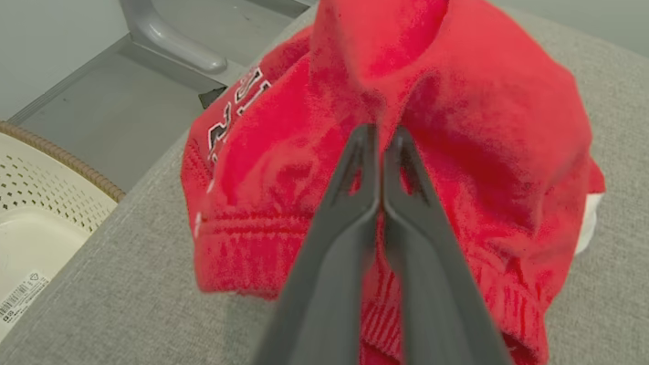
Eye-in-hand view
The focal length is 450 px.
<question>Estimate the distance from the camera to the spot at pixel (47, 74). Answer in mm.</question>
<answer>approximately 578mm</answer>
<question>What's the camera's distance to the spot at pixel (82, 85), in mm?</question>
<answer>approximately 657mm</answer>
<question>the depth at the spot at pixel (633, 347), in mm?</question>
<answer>approximately 191mm</answer>
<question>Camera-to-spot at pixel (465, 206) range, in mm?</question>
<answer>approximately 117mm</answer>
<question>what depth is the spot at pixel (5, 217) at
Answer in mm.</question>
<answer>approximately 562mm</answer>
